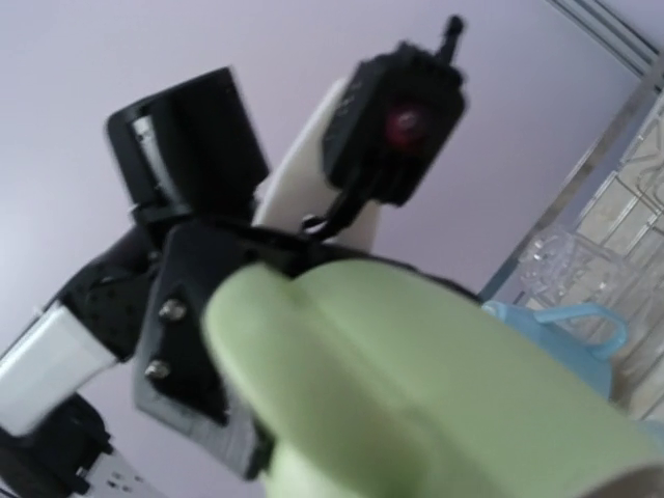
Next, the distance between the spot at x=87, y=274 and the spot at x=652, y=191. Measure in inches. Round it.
21 inches
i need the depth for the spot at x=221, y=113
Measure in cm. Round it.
Approximately 24 centimetres.
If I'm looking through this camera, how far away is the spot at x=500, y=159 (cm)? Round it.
Estimated at 65 centimetres.
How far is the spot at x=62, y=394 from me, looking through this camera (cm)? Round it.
Its depth is about 34 centimetres.
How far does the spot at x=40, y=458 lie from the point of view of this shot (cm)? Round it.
39 centimetres or so.
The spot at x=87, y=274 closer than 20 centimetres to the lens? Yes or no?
No.
